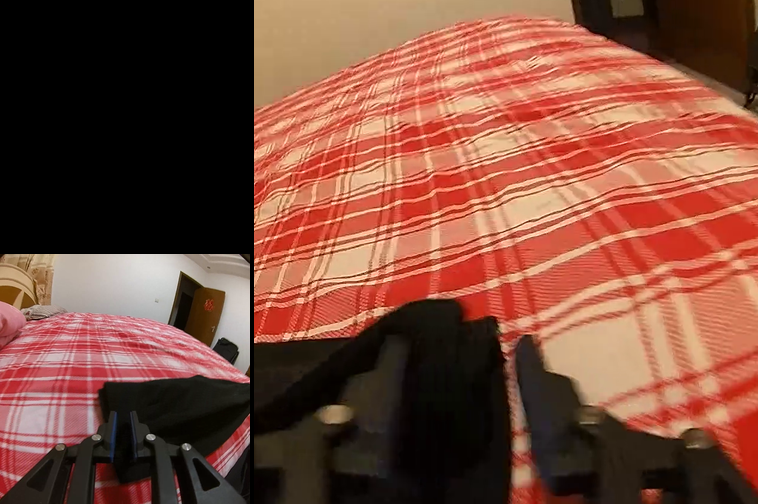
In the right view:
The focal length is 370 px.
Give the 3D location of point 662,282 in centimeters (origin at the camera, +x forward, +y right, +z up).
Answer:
(17.0, 7.8, -1.5)

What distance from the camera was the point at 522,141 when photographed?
1.317 feet

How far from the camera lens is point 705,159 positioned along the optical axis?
0.276 meters

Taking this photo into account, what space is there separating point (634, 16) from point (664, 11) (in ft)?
4.398

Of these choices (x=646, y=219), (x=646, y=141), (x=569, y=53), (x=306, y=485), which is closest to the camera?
(x=306, y=485)

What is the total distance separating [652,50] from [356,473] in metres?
3.441

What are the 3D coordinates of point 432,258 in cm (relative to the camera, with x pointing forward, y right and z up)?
(27.0, -5.5, -0.5)

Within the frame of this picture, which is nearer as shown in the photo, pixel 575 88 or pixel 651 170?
pixel 651 170

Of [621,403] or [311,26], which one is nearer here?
[621,403]

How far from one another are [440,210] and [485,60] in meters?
0.544

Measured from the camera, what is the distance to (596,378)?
0.141 m

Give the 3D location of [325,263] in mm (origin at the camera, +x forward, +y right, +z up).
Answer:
(307, -163, -11)

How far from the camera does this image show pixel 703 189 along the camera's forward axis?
23.5 centimetres

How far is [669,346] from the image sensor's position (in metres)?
0.138

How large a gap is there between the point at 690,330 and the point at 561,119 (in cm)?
34.6

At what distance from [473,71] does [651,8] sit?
3.531 meters

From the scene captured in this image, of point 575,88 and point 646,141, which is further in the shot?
point 575,88

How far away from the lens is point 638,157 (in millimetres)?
305

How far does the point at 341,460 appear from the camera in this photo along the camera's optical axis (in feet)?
0.203

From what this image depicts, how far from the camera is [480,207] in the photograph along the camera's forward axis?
1.029 feet

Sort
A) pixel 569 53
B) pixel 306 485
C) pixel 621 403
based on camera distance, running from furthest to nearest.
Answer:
1. pixel 569 53
2. pixel 621 403
3. pixel 306 485

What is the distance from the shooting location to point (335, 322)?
24.0 centimetres

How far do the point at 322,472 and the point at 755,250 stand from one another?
8.01 inches
